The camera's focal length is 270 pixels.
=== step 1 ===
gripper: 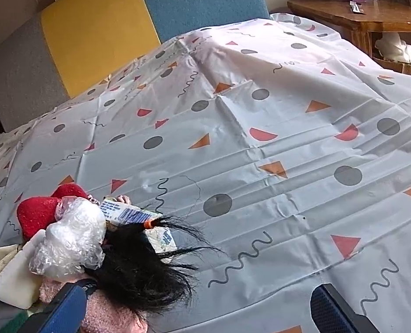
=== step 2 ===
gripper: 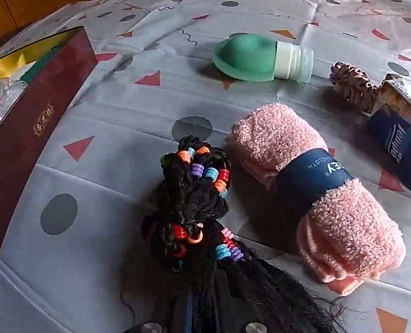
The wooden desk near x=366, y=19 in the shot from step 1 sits 23.9 inches from the camera.
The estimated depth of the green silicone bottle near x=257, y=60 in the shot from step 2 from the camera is 8.6 inches.
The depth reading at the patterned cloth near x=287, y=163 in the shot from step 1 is 11.4 inches.
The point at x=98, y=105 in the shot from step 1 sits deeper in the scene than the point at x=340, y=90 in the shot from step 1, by 11.2 inches.
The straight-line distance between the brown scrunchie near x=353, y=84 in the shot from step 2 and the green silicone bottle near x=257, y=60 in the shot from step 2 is 3.4 inches.
